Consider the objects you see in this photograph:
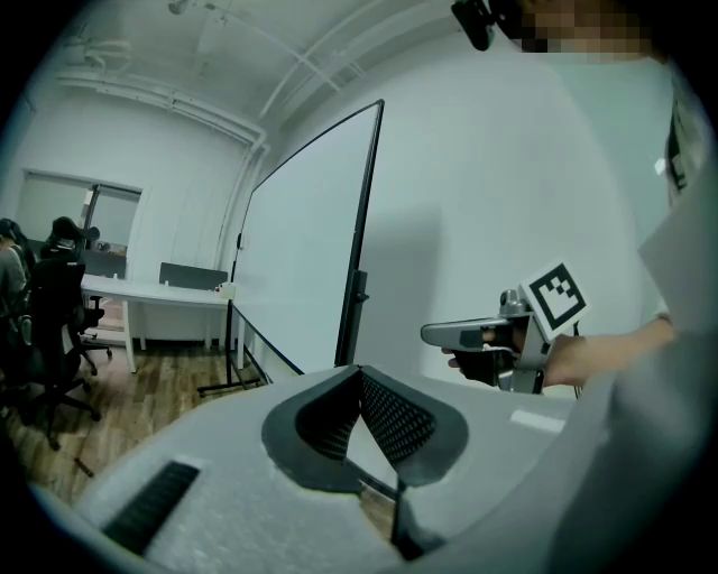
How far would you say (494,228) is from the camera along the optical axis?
0.491m

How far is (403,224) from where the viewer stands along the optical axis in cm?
72.6

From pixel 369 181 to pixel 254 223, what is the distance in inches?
35.66

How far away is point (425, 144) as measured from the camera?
26.82 inches

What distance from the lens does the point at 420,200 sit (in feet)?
2.239

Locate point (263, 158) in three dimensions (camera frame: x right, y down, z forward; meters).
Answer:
(-1.436, -1.884, 1.969)

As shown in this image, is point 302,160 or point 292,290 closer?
point 292,290

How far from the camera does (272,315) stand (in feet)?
2.003

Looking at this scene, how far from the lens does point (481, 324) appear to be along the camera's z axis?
0.552 feet

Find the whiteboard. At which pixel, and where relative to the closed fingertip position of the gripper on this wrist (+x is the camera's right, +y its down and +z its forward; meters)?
(302,247), offset (-0.192, -0.175, 0.410)

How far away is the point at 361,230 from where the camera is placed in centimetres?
37.7

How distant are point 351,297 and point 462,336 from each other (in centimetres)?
22.7

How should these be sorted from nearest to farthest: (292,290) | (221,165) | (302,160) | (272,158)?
(292,290)
(302,160)
(221,165)
(272,158)

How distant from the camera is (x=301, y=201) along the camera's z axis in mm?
574

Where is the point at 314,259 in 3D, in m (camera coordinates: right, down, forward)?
(-0.128, -0.072, 0.468)

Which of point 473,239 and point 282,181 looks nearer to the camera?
point 473,239

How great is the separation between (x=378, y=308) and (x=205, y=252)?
7.421 ft

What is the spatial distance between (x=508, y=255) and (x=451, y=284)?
225 millimetres
